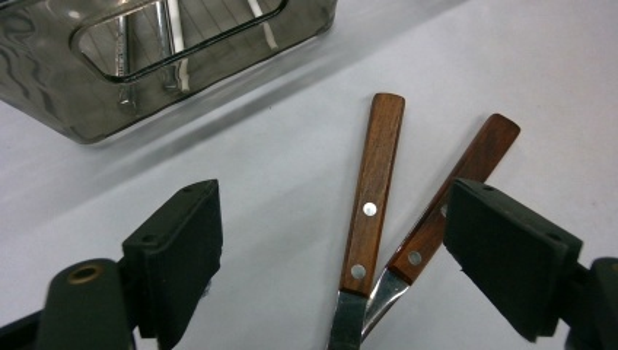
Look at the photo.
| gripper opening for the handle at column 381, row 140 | 1.5 centimeters |
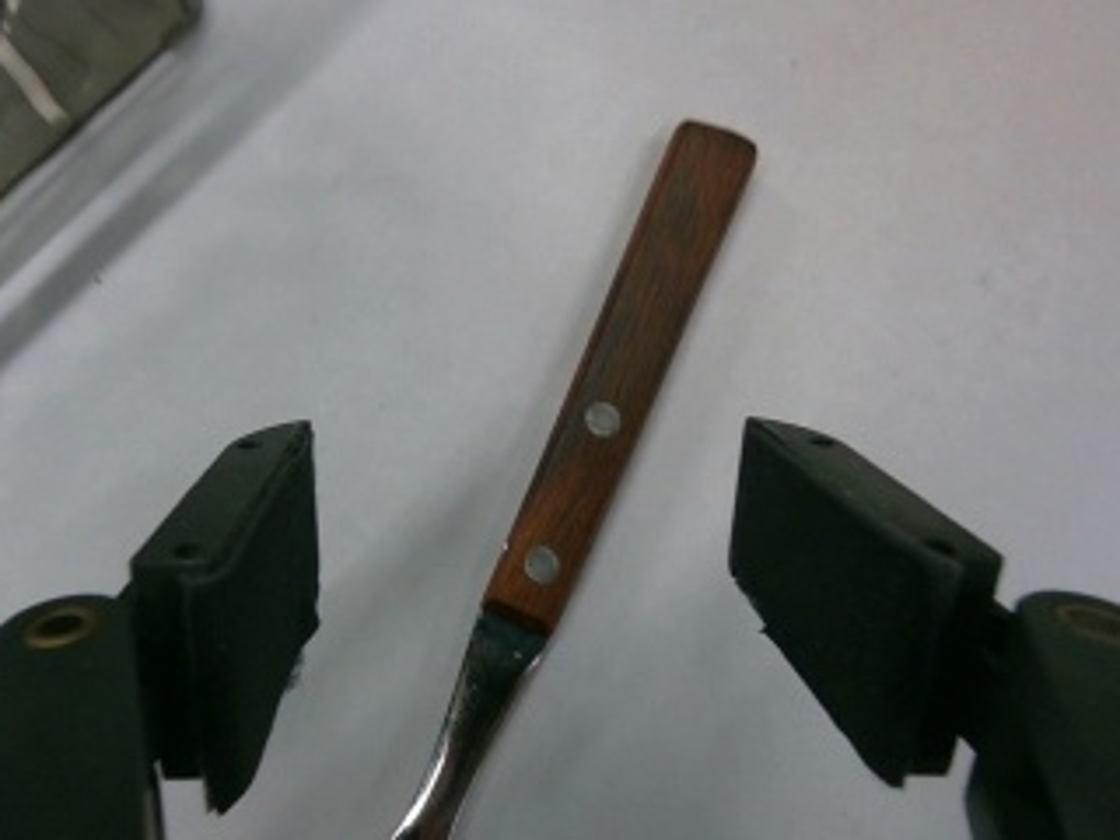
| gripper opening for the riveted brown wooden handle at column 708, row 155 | 1.4 centimeters |
